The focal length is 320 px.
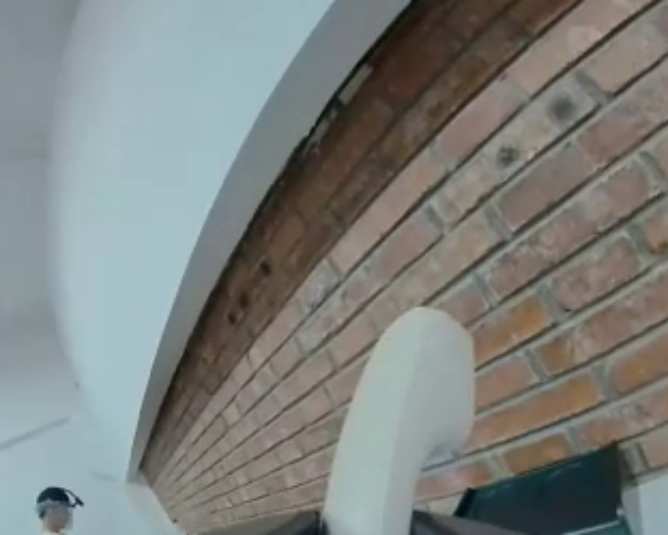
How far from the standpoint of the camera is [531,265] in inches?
14.39

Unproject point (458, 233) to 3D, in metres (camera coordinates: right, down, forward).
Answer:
(0.165, -0.051, 0.425)

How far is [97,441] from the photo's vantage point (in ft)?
7.30

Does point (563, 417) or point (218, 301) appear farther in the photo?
point (218, 301)

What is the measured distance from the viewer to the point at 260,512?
0.89 metres

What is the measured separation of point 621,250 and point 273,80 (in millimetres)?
463

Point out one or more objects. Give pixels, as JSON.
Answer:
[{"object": "telephone handset", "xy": [389, 495]}]

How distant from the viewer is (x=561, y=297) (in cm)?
34.2

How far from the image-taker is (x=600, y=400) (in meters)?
0.30

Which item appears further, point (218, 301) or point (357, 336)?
point (218, 301)

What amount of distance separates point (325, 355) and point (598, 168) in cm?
51.9

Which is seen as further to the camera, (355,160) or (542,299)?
(355,160)

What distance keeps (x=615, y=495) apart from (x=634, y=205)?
31.9 cm

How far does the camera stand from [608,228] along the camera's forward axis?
0.31m

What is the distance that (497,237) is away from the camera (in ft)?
1.29

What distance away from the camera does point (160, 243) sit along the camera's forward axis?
2.236ft

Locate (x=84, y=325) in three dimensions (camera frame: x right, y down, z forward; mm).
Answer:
(-1337, 237, 1519)

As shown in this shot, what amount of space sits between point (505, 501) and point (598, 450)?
14.7 cm
